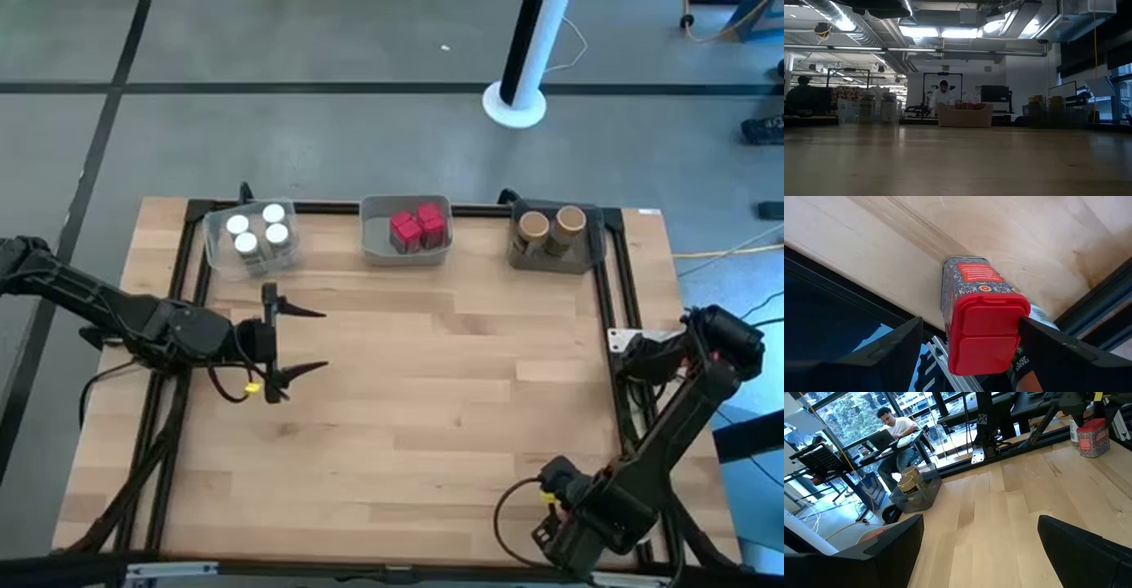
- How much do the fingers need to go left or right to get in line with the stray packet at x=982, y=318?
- The horizontal offset in the image from the tool tip to the stray packet at x=982, y=318 is 0.4 centimeters to the right.
